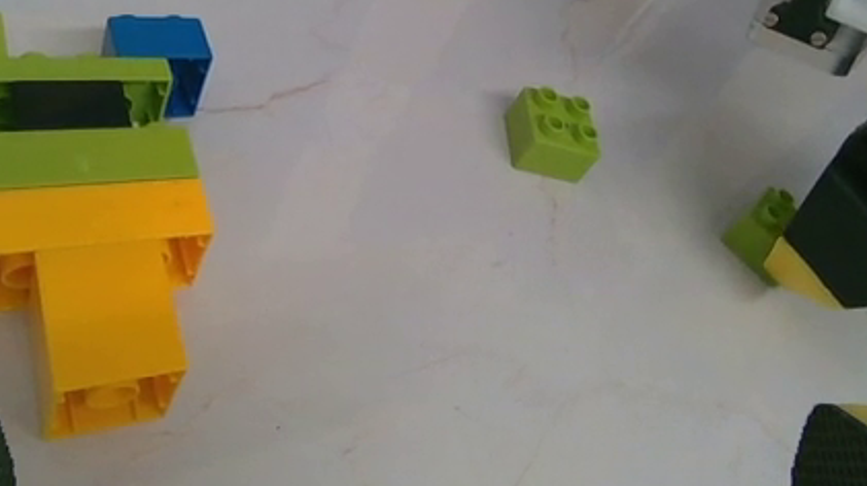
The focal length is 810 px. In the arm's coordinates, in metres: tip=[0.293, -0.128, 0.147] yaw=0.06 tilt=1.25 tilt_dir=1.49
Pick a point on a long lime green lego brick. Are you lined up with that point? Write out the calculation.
Long lime green lego brick: at (54, 157)
Going straight down, the gripper lands: below the picture
Offset right in the picture ≈ -0.060 m
Offset up in the picture ≈ 0.111 m
Picture right, in the arm's axes = (cos(yaw), sin(yaw)) = (cos(0.06), sin(0.06)) = (0.998, 0.060)
Picture up, in the arm's axes = (-sin(yaw), cos(yaw)) = (-0.060, 0.998)
Move = offset right * picture right + offset up * picture up = -0.060 * (0.998, 0.060) + 0.111 * (-0.060, 0.998) = (-0.067, 0.107) m
Target = tip + move = (0.293, -0.128) + (-0.067, 0.107) = (0.226, -0.021) m
Distance to move = sqrt((-0.067)^2 + 0.107^2) = 0.126 m
Lined up (within 0.02 m)? 0.126 >= 0.02, so no
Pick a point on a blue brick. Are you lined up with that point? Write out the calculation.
Blue brick: at (169, 38)
Going straight down, the gripper lands: below the picture
Offset right in the picture ≈ -0.041 m
Offset up in the picture ≈ 0.171 m
Picture right, in the arm's axes = (cos(yaw), sin(yaw)) = (cos(0.06), sin(0.06)) = (0.998, 0.060)
Picture up, in the arm's axes = (-sin(yaw), cos(yaw)) = (-0.060, 0.998)
Move = offset right * picture right + offset up * picture up = -0.041 * (0.998, 0.060) + 0.171 * (-0.060, 0.998) = (-0.051, 0.168) m
Target = tip + move = (0.293, -0.128) + (-0.051, 0.168) = (0.242, 0.040) m
Distance to move = sqrt((-0.051)^2 + 0.168^2) = 0.176 m
Lined up (within 0.02 m)? 0.176 >= 0.02, so no
